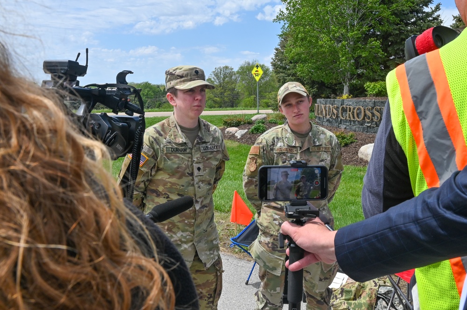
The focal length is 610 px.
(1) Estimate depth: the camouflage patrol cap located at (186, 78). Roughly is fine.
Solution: 8ft.
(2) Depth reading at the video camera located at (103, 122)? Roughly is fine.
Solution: 5ft.
